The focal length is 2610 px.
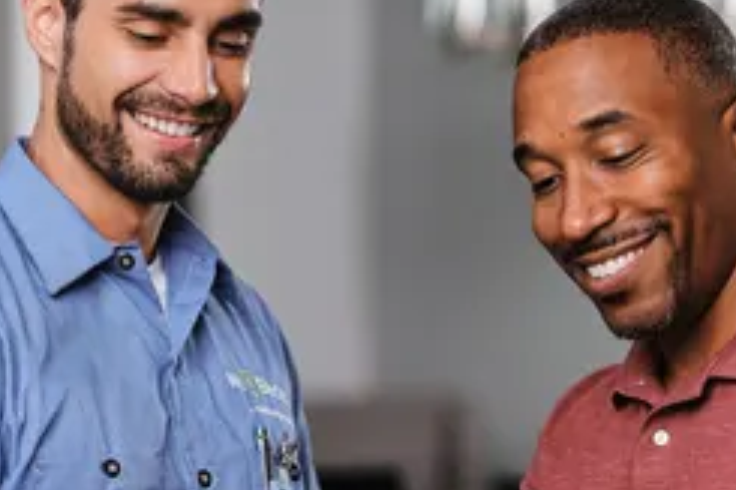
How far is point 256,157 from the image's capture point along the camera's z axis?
316 inches

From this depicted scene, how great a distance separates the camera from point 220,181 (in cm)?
793

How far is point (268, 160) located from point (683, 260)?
6300 mm

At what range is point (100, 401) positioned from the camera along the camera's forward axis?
2.03 metres

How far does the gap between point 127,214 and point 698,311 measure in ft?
1.73

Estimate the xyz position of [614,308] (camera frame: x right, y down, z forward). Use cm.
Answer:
(17, 4, 182)

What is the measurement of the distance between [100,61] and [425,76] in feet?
20.6

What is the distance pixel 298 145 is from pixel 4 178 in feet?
20.0

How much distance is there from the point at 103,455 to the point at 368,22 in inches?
254

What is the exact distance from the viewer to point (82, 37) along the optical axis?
204 cm

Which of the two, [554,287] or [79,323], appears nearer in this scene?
[79,323]

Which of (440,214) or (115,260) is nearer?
(115,260)

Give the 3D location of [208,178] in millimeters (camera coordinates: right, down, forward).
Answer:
(-473, -196, 7802)

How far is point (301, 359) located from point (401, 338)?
38 cm

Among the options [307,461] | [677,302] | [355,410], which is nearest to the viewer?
[677,302]

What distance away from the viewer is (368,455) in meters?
7.39

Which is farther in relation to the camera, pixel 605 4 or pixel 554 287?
pixel 554 287

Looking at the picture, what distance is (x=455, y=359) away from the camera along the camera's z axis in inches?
324

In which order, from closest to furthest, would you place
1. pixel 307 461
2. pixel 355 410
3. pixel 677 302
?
pixel 677 302 → pixel 307 461 → pixel 355 410

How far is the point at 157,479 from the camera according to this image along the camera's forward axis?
204 cm

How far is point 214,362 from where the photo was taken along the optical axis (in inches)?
86.1

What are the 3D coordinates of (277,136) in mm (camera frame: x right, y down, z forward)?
(-278, -334, 8111)

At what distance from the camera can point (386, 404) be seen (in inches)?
297
